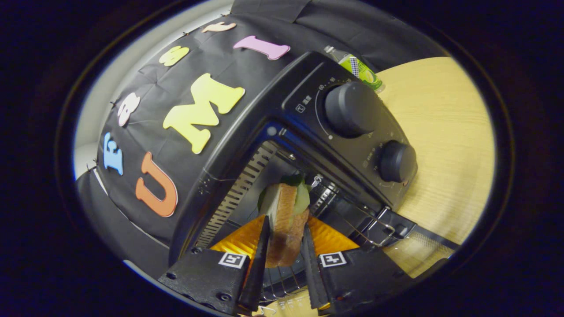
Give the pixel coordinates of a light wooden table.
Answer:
[440,145]

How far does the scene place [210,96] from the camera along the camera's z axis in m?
0.494

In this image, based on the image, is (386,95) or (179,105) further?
(179,105)

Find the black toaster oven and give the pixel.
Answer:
[246,132]

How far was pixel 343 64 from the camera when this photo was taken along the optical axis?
233 mm

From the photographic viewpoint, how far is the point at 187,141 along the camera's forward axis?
19.18 inches

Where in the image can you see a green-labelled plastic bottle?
(359,68)

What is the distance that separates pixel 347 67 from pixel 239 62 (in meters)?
0.525

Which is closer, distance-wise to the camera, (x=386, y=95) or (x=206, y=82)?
(x=386, y=95)

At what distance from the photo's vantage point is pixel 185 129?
48.7 centimetres

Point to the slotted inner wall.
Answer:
(238, 189)

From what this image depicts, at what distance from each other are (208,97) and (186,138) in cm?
21.7

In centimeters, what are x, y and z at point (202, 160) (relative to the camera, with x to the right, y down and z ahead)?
(-32.3, -1.7, 49.2)

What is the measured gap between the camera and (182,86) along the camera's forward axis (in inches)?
18.72

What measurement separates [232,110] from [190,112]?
21.2 centimetres

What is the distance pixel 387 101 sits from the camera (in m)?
0.235

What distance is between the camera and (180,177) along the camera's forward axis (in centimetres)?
48.1

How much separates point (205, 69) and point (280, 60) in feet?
1.250

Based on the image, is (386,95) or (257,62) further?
(257,62)

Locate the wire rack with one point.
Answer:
[352,220]

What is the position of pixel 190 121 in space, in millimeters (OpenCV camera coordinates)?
(-405, -209, 489)

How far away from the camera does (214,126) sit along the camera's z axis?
497 millimetres
